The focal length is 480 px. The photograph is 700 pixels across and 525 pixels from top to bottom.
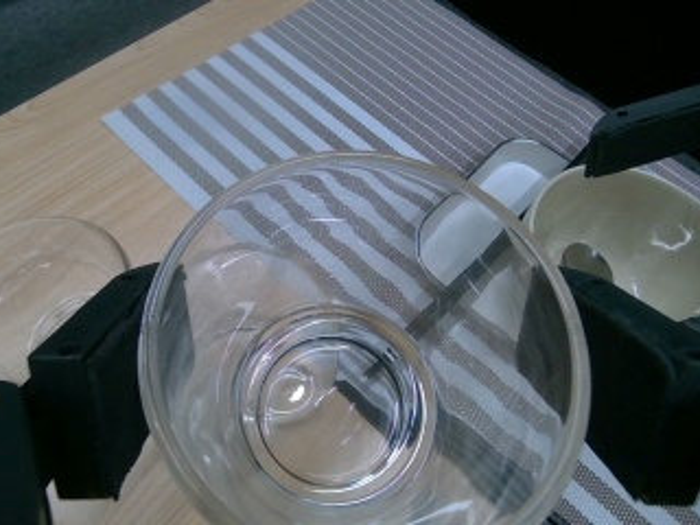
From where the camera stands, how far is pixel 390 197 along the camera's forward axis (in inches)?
3.57

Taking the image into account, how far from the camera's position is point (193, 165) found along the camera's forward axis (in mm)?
312

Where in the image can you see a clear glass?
[357,351]

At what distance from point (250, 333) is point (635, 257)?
0.910 ft

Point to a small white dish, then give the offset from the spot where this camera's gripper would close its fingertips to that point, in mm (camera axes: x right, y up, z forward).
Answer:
(515,182), offset (118, 65, 237)

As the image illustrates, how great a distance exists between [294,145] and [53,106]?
6.76 inches

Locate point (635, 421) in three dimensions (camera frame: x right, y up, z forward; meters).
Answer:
(0.039, -0.022, 0.069)

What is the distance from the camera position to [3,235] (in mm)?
183

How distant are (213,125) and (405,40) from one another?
18.6 cm

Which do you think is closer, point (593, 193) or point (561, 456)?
point (561, 456)

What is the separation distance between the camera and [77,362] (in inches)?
2.43

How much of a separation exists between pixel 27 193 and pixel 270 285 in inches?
10.18

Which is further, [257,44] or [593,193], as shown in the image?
[257,44]

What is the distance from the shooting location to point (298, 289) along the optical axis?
0.373 feet

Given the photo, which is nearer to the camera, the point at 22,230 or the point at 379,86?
the point at 22,230

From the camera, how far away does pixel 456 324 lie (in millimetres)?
101

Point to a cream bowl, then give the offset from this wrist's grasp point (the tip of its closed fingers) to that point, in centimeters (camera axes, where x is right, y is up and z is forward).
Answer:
(646, 235), offset (17.7, 2.4, 18.6)

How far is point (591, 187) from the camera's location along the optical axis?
0.956ft

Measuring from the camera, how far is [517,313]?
0.282 ft

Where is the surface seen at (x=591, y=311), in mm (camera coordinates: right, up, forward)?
(36, -7, 75)
